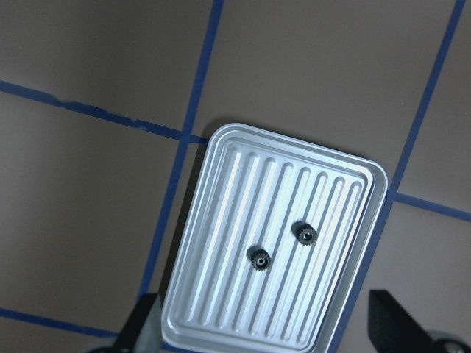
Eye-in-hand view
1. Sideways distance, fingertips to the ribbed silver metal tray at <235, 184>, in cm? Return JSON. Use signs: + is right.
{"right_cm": -1.4}
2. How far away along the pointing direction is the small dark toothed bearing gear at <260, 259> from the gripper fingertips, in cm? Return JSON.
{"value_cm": 21.6}
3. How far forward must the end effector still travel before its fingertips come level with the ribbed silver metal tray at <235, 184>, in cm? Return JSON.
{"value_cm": 21.2}
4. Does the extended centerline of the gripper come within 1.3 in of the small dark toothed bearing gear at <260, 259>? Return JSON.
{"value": false}
